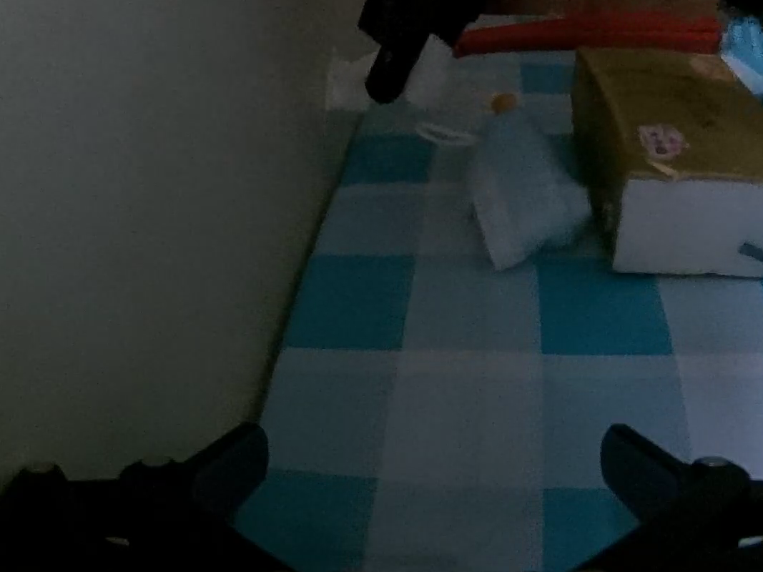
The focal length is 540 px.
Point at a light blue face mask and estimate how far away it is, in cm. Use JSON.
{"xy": [530, 204], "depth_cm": 22.4}
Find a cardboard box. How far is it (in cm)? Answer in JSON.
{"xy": [696, 182], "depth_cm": 18.5}
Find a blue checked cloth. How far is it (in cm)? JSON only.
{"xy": [442, 402], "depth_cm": 19.3}
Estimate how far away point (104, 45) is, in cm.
10.5
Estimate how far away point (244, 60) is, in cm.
18.2
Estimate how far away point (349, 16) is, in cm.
30.6
